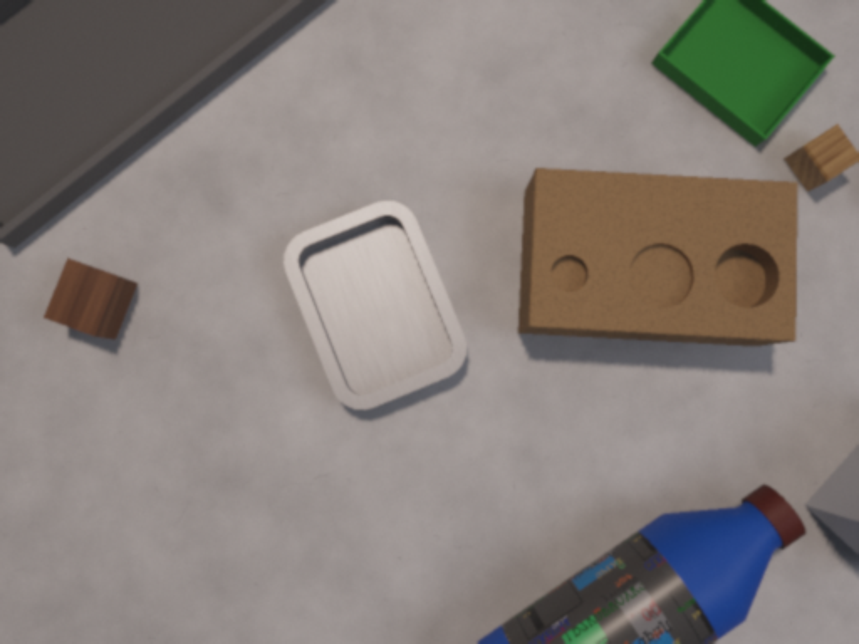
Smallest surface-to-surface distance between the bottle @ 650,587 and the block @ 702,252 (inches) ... 2.9
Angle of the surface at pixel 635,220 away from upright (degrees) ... 90
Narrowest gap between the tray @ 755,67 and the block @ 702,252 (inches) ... 1.3
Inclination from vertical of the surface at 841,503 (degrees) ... 0
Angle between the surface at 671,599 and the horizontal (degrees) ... 13
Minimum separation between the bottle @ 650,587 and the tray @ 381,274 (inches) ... 4.7
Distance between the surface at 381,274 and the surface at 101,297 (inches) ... 5.8
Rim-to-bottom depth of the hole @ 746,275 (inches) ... 0.6
